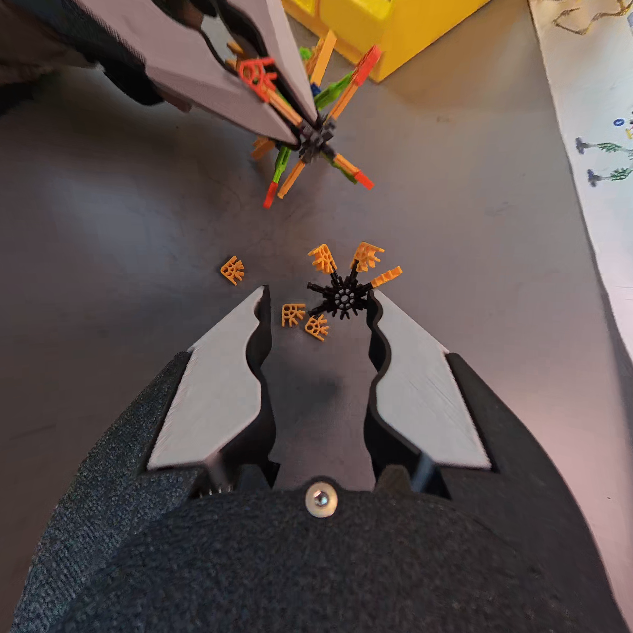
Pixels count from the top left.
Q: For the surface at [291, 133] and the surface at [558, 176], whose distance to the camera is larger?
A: surface at [558, 176]
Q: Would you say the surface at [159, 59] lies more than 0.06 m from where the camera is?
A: Yes
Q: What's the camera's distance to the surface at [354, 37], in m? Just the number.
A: 0.204
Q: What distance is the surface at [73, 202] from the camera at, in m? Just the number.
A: 0.195
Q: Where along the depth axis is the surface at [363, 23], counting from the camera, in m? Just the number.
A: 0.192
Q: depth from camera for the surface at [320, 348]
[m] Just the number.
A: 0.174
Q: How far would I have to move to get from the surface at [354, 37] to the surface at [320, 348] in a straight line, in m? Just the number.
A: 0.224
